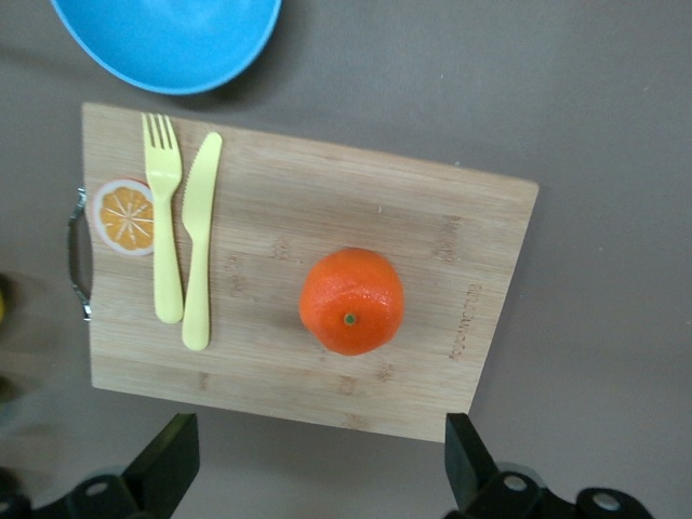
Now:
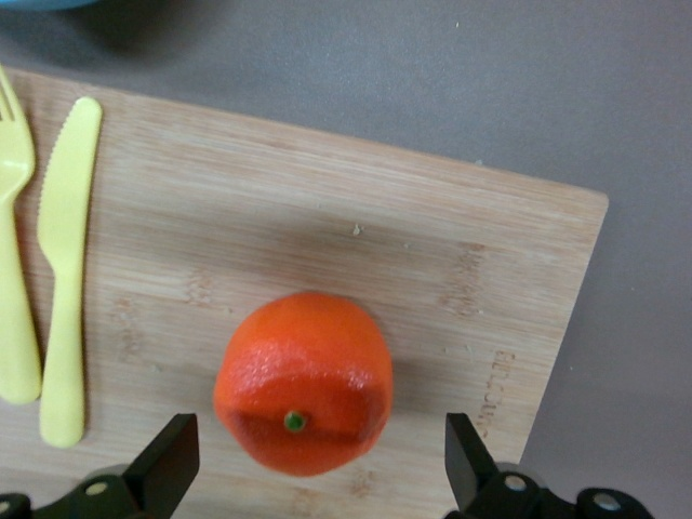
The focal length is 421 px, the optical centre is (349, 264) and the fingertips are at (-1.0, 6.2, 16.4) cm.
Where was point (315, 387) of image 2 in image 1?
[360, 301]
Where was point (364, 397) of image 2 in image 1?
[388, 308]
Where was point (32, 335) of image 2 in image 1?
[179, 280]
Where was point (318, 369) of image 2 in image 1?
[362, 291]
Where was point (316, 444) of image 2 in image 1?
[361, 333]
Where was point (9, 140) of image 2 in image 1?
[169, 161]
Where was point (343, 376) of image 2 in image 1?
[376, 295]
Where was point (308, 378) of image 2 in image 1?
[357, 296]
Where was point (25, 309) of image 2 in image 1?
[175, 264]
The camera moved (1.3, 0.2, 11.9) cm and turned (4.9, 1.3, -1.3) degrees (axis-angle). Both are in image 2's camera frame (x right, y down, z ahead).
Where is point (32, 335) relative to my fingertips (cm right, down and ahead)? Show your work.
In image 1: (179, 280)
Lens distortion: small
Without the rotation = (179, 280) rotated by (-4.9, -1.3, 1.3) degrees = (166, 313)
Shift in x = 166 - 32 = 134 px
Pixels from centre = 166 - 349 = -183 px
Depth = (focal length · move right - pixels from centre · move ahead) / shift = (421 · 1.3 - (-183) · 11.9) / 134 = (547.3 - (-2177.7)) / 134 = 2725 / 134 = 20.3 cm
Right of the camera ≈ -15.5 cm
Down from the camera ≈ 3.5 cm
From the fingertips = (right, down, depth) - fingertips = (-15.5, 3.5, 20.3) - (-1.0, 6.2, 16.4) = (-14.5, -2.7, 3.9) cm
Between the fingers? no
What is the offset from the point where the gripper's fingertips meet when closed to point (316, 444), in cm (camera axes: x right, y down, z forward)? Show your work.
In image 1: (361, 333)
Lens distortion: small
Without the rotation = (361, 333) rotated by (-4.9, -1.3, 1.3) degrees = (350, 371)
Shift in y = 371 - 444 = -73 px
Pixels from centre = 371 - 264 = 107 px
Depth = (focal length · move down - pixels from centre · move ahead) / shift = (421 · 0.2 - 107 · 11.9) / (-73) = (84.2 - 1273.3) / (-73) = -1189.1 / (-73) = 16.3 cm
Right of the camera = (x - centre x) · depth / focal length = (316 - 349) · 16.3 / 421 = -1.3 cm
Down from the camera = (y - centre y) · depth / focal length = (444 - 264) · 16.3 / 421 = 7.0 cm
From the fingertips = (right, down, depth) - fingertips = (-1.3, 7.0, 16.3) - (-1.0, 6.2, 16.4) = (-0.3, 0.8, -0.1) cm
Between the fingers? yes
